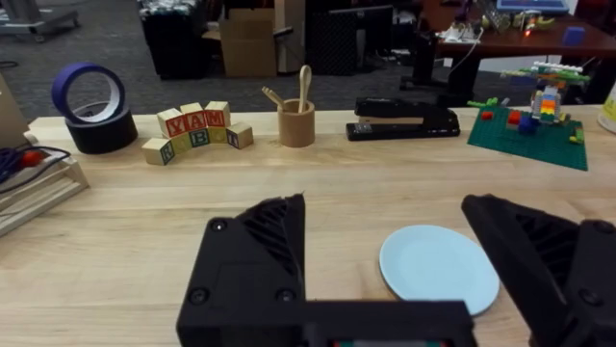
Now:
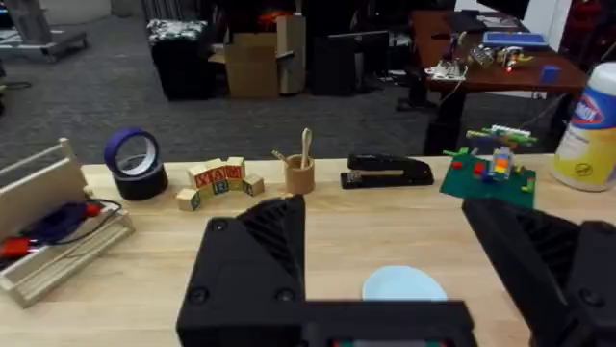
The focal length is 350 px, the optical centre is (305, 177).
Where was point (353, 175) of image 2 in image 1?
[362, 125]
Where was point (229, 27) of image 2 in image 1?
[225, 5]
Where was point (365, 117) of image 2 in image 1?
[367, 96]
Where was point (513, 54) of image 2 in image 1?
[532, 17]
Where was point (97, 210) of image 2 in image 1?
[37, 158]
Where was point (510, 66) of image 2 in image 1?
[529, 30]
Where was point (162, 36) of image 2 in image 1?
[153, 10]
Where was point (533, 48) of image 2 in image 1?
[552, 13]
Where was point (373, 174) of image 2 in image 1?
[387, 123]
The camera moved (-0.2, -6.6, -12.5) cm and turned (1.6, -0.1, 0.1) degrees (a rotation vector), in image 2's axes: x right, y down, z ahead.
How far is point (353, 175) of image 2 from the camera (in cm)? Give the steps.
In image 1: (362, 125)
Lens distortion: small
With the camera's turn undone = (362, 125) rotated by (-1.6, 0.1, -0.1) degrees = (362, 135)
Parallax in y = 135 - 175 = -40 px
Pixels from centre = 135 - 177 = -42 px
Depth = (focal length * move down - pixels from centre * move ahead) / parallax = (350 * (-6.6) - (-42) * (-12.5)) / (-40) = (-2310 - 525) / (-40) = -2835 / (-40) = 70.9 cm
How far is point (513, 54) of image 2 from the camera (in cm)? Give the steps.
In image 1: (532, 17)
Lens distortion: small
With the camera's turn undone = (532, 17) rotated by (-1.6, 0.1, -0.1) degrees = (530, 28)
Parallax in y = 28 - 54 = -26 px
Pixels from centre = 28 - 177 = -149 px
Depth = (focal length * move down - pixels from centre * move ahead) / parallax = (350 * (-6.6) - (-149) * (-12.5)) / (-26) = (-2310 - 1862.5) / (-26) = -4172.5 / (-26) = 160.5 cm
